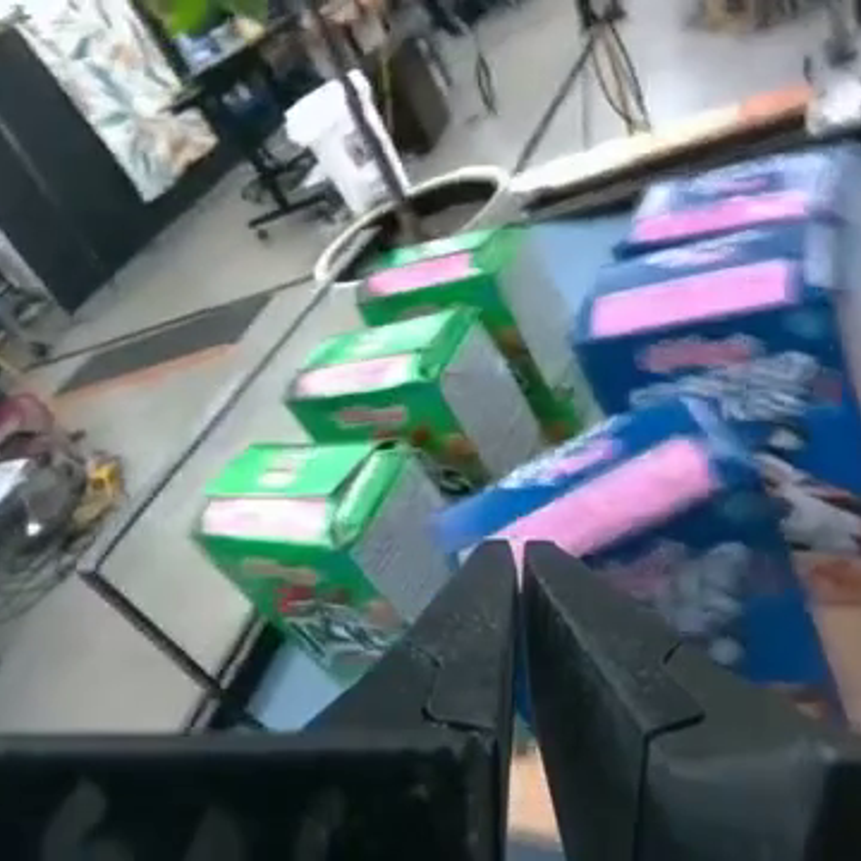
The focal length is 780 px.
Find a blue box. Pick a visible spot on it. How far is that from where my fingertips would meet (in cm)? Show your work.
Where the fingertips would meet: pixel (518, 573), depth: about 11.0 cm
Blue box: pixel (771, 190), depth: about 23.4 cm
Ahead = object depth - fingertip depth = 23.4 - 11.0 = 12.4 cm
Right of the fingertips: about 8.8 cm
Down from the fingertips: about -9.4 cm
Straight-line distance = sqrt(ahead^2 + right^2 + down^2) = sqrt(12.4^2 + 8.8^2 + (-9.4)^2) = 17.9 cm
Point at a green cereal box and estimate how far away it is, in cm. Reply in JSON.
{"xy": [321, 510], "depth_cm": 21.3}
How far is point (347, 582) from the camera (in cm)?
21.8
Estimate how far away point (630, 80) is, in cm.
121.9
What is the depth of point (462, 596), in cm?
8.5
